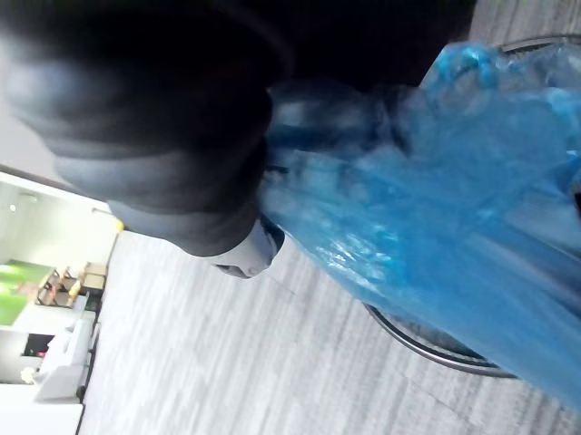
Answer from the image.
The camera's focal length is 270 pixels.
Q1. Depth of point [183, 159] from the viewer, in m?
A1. The depth is 0.070 meters.

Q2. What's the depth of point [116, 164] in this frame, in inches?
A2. It's 2.7 inches away.

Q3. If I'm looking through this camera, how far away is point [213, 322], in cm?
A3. Depth: 112.7 centimeters.

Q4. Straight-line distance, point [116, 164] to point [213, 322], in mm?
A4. Approximately 1158 millimeters.

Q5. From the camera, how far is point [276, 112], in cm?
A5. Estimated at 10.5 centimeters.

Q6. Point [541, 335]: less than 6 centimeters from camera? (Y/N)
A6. N

